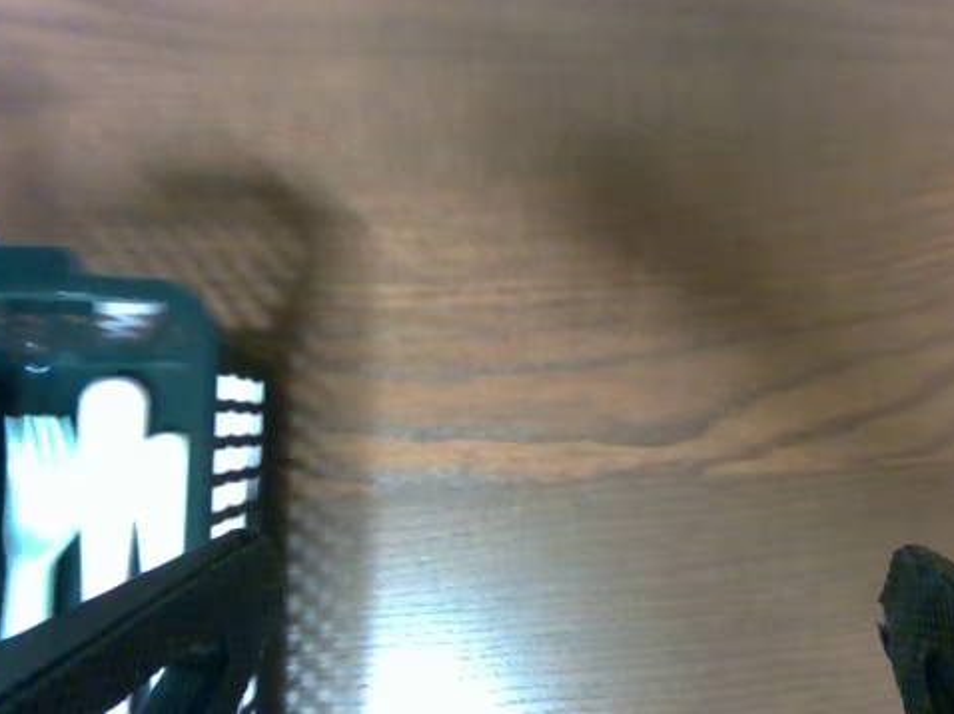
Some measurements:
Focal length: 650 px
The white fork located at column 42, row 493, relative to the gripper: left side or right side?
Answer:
left
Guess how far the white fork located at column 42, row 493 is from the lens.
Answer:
around 10.1 inches
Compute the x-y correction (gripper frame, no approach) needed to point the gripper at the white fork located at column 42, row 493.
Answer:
8.4 inches to the left, 3.4 inches down
